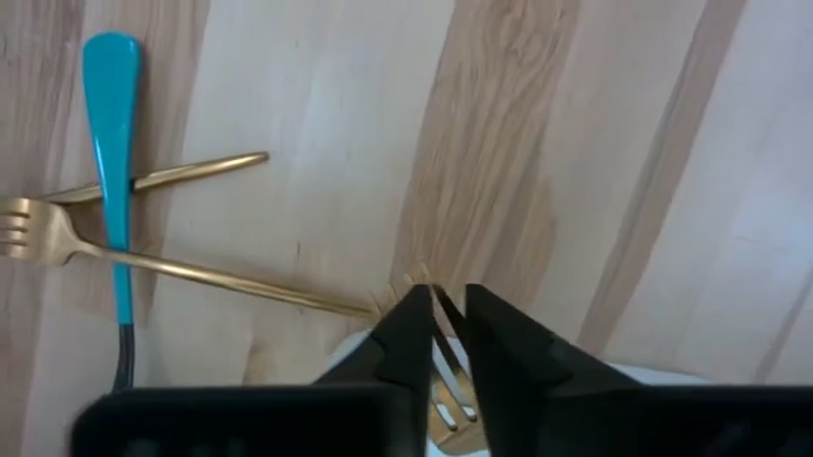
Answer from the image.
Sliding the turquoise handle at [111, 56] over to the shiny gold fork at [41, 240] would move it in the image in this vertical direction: down.
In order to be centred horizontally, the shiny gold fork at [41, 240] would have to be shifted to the right.
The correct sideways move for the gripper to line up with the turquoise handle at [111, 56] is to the left.
